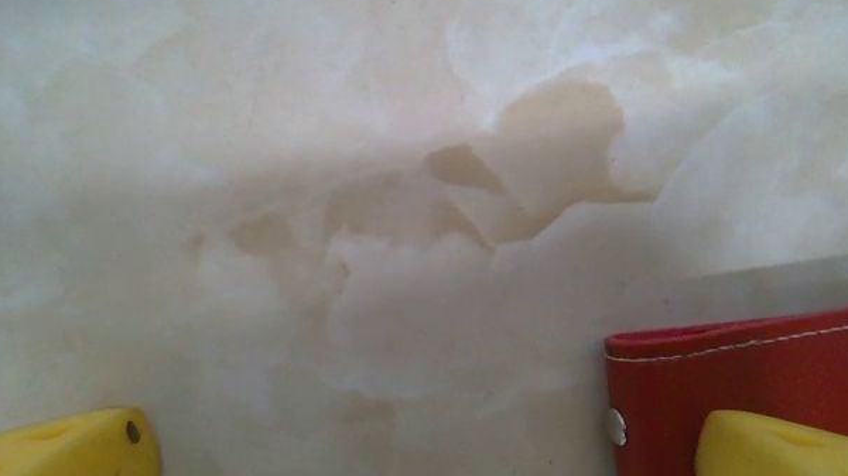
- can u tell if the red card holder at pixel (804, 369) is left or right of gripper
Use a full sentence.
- To bring the tool in line with the red card holder at pixel (804, 369), nudge it right.
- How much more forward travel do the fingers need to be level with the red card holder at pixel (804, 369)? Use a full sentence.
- The approach-axis offset between the TCP and the red card holder at pixel (804, 369) is 11 millimetres.
